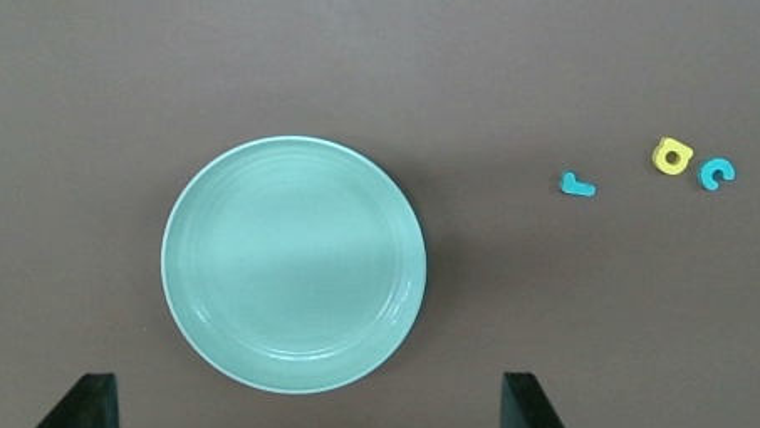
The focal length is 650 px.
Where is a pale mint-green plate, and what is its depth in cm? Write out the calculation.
Location: (292, 252)
Opposite edges: (161, 265), (425, 265)
Size in pixels = 425 - 161 = 264 px
Real size ≈ 19.6 cm
Depth = focal length * real size / size in pixels = 650 * 19.6 / 264 = 48.3 cm
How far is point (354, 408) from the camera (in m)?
0.519
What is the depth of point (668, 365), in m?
0.510
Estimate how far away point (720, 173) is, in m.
0.488
